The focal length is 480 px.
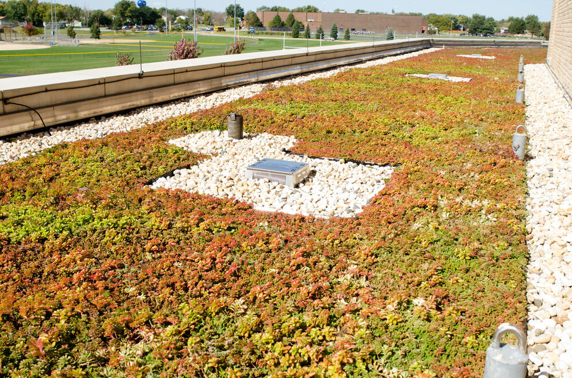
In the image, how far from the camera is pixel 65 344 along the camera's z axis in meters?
3.95

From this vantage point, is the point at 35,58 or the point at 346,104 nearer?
the point at 346,104

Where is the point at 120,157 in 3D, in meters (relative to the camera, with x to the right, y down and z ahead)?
(-2.87, -0.55, 8.43)

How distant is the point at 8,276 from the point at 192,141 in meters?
5.58

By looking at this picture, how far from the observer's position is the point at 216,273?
502 cm

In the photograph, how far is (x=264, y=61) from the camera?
735 inches

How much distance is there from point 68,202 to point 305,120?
6.59m

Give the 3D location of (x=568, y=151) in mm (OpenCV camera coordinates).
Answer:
(5527, -725, 9434)

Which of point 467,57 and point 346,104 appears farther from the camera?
point 467,57

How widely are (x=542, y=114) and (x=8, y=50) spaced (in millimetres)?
29215

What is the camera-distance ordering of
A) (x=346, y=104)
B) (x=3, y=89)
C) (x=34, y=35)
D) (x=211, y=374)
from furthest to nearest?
(x=34, y=35)
(x=346, y=104)
(x=3, y=89)
(x=211, y=374)

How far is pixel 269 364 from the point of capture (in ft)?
12.3

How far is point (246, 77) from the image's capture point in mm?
17484

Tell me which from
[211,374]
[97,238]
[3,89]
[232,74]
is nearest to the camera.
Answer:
[211,374]

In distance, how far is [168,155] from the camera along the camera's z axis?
8767 mm

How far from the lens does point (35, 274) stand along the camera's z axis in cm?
493

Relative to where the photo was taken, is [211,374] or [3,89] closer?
[211,374]

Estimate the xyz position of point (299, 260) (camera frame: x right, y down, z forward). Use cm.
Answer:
(15, 78, 528)

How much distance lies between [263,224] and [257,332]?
7.44 ft

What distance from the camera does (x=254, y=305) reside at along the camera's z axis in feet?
14.9

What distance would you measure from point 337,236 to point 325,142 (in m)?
4.52

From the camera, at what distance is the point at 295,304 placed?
458 centimetres

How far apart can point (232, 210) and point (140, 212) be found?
3.97 ft
